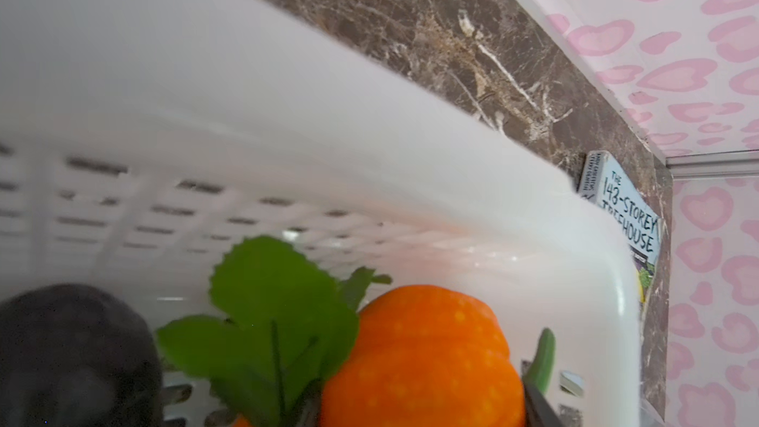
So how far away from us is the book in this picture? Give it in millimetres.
Relative to the camera, the book sits at a depth of 336 millimeters.

